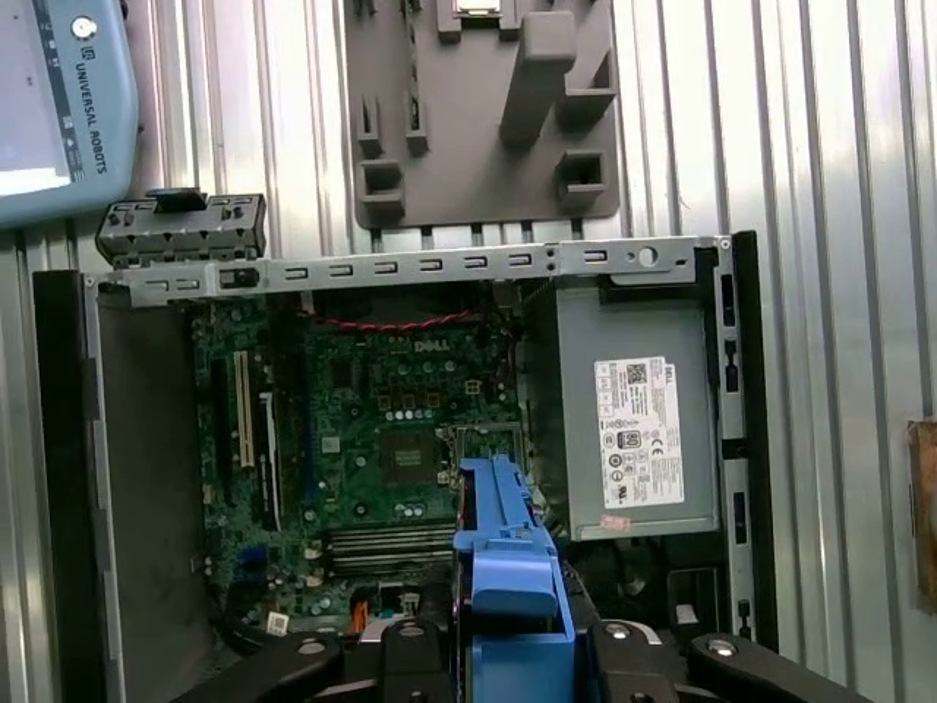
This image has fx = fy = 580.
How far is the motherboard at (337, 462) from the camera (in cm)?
43.6
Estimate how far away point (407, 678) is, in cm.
9.2
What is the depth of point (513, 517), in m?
0.171
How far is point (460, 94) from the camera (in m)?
0.447
